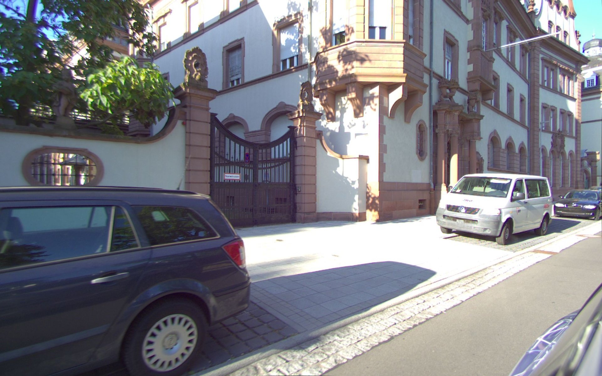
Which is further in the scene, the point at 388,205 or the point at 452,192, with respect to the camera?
the point at 388,205

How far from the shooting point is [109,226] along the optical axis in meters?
2.41

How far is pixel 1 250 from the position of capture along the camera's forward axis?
214cm

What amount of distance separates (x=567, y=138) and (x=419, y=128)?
28.2m

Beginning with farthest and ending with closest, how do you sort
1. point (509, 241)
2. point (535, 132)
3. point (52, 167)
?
point (535, 132) → point (509, 241) → point (52, 167)

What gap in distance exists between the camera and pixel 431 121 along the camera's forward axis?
48.8 ft

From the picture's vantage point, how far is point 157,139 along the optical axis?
824cm

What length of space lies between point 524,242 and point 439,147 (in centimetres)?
717

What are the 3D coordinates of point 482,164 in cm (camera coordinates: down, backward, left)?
(-124, -1983, -1184)

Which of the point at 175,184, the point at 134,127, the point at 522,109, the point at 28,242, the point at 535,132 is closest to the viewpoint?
the point at 28,242

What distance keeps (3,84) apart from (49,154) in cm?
162

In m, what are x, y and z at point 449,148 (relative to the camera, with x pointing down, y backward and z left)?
(-1.89, -17.21, -8.42)

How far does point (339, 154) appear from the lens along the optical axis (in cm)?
1314

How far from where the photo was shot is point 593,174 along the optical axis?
40.5 m

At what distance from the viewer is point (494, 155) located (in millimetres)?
22848

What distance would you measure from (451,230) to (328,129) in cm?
625

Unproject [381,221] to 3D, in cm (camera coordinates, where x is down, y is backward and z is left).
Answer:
(139, -1192, -325)

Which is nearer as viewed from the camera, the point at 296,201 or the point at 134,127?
the point at 296,201

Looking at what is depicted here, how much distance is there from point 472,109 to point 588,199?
682cm

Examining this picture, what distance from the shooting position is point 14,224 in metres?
2.06

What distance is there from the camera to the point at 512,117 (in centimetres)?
2449

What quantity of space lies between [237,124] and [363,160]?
28.6 ft

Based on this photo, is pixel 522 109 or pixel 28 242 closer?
pixel 28 242
